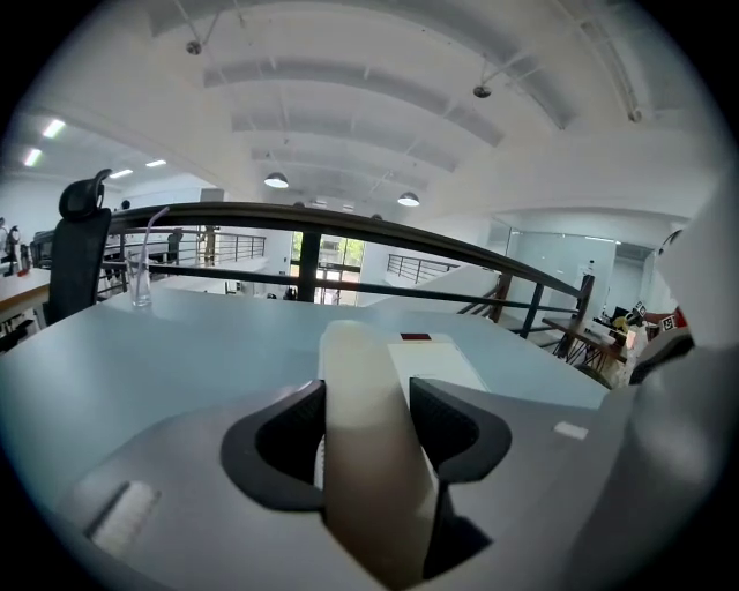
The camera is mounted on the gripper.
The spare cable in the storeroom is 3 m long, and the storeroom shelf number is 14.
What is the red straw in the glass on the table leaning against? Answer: The straw in the glass isn't red; it is a pale purple colour.
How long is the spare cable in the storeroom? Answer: 3 m
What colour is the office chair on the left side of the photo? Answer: The office chair on the left is black.
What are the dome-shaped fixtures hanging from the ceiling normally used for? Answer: Lighting the room
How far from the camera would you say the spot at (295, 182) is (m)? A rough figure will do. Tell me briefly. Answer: 5.1 metres or so.
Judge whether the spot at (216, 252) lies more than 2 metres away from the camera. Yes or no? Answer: yes
